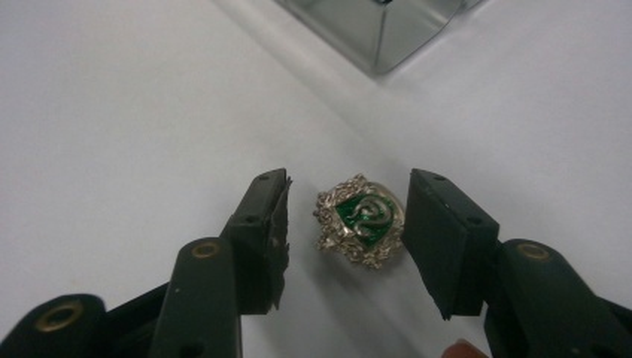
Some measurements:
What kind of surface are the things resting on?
A plain white surface
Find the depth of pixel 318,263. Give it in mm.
125 mm.
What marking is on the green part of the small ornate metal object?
A raised, curled, snake-like shape
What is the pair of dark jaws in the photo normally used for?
They are used for gripping and picking up objects.
